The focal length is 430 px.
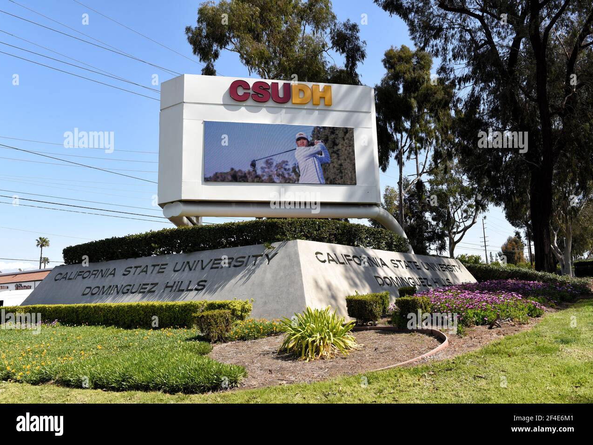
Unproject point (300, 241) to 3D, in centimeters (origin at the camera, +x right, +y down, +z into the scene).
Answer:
(14, 69, 1573)

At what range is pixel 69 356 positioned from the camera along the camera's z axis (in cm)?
966

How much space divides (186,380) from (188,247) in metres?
11.6

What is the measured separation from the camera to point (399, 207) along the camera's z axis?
3343cm

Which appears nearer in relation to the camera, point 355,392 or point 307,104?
point 355,392

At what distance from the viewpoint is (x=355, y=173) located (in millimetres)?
20666

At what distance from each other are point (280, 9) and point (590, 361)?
94.8 ft

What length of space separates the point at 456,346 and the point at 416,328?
2242 millimetres

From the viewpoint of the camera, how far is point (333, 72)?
29540 mm

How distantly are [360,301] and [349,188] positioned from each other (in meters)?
8.70

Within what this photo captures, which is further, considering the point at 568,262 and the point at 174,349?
the point at 568,262

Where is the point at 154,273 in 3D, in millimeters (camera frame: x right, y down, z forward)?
(-5967, 2128, 18121)

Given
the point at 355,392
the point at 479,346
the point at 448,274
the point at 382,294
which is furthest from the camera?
the point at 448,274

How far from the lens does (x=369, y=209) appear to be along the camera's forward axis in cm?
2098

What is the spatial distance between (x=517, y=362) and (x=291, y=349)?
4370 mm

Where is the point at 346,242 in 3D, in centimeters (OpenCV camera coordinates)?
(207, 81, 1793)

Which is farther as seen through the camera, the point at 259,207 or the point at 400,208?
the point at 400,208

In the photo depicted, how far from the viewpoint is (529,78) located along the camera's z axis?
2417 centimetres

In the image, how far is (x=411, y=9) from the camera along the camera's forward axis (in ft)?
89.2

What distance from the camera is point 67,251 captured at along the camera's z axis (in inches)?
872

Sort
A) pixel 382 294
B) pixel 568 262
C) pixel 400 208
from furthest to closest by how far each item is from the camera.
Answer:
pixel 568 262 → pixel 400 208 → pixel 382 294

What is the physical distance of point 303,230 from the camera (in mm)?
16563

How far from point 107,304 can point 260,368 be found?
10.3 meters
